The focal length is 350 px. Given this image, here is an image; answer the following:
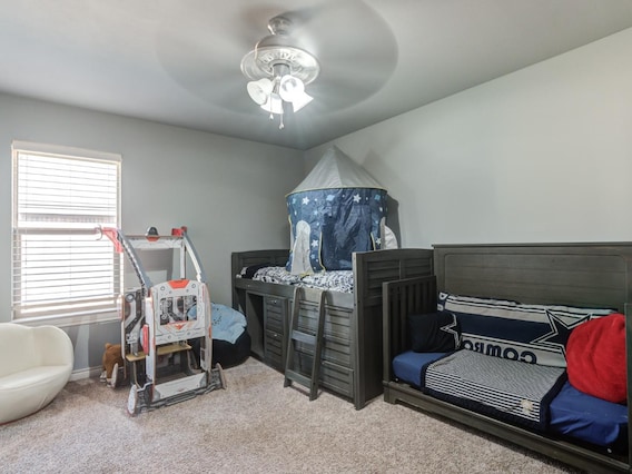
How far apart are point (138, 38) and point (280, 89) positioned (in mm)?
944

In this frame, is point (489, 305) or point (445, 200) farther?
point (445, 200)

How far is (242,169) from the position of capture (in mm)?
4352

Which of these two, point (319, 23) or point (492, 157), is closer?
point (319, 23)

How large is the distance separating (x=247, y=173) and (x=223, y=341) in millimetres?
2060

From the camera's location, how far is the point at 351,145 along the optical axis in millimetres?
4159

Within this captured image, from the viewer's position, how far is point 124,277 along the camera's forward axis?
3.47 meters

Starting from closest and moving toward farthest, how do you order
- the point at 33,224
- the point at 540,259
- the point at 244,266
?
the point at 540,259 < the point at 33,224 < the point at 244,266

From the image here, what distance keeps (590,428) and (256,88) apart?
102 inches

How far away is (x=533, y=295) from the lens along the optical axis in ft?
8.50

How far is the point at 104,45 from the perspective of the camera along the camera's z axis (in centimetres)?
226

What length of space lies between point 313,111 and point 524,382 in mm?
2828

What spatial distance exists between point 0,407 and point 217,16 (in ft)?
9.28

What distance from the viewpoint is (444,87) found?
2956 mm

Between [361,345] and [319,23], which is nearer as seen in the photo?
[319,23]

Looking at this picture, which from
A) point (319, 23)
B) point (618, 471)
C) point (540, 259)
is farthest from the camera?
point (540, 259)

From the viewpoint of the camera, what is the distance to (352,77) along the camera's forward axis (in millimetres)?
2737

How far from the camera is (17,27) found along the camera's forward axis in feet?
6.79

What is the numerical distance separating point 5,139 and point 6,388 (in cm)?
200

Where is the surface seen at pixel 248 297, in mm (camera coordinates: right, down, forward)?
(-773, 697, 4022)

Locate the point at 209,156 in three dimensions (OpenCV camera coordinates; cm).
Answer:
(-124, -94, 409)

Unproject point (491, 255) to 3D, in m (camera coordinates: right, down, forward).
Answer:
(1.43, 0.15, 2.82)

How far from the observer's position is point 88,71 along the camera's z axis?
2.61m
